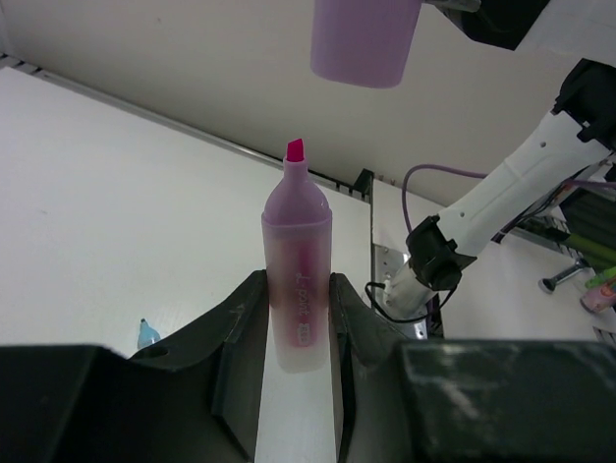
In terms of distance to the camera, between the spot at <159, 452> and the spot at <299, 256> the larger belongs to the spot at <299, 256>.
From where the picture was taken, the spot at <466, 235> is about 19 inches away.
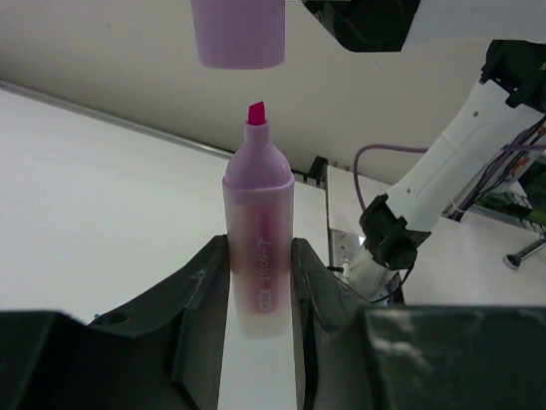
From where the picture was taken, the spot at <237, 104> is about 30 inches away.
